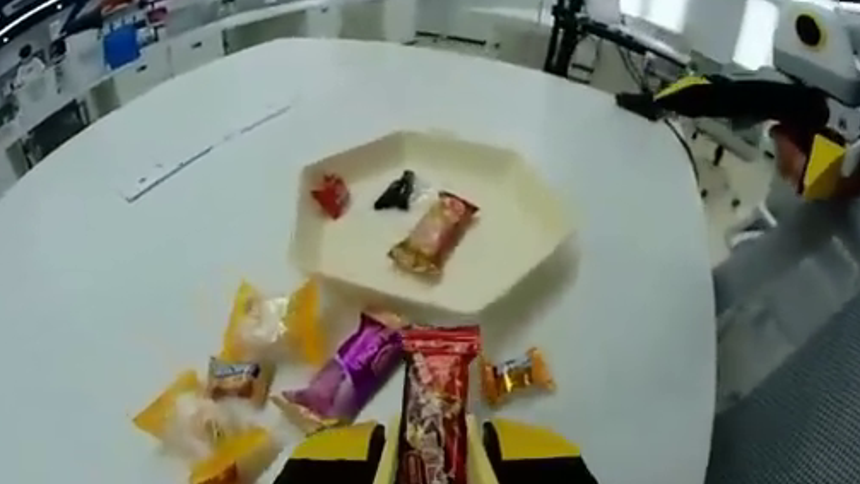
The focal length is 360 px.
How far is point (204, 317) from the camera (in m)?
0.22
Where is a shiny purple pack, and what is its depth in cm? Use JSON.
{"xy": [347, 370], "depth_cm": 17.8}
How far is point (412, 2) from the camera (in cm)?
359.6
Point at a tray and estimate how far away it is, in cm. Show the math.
Location: (530, 233)
Edge pixels: (300, 193), (558, 247)
Span in pixels = √((558 − 300)² + (247 − 193)²) = 264 px
True span ≈ 20.3 cm
Depth = focal length × true span ÷ span in pixels = 360 × 20.3 ÷ 264 = 27.7 cm
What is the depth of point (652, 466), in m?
0.16
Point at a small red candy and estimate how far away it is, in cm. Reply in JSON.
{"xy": [330, 194], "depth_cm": 27.9}
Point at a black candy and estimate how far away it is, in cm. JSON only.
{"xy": [397, 188], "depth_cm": 29.9}
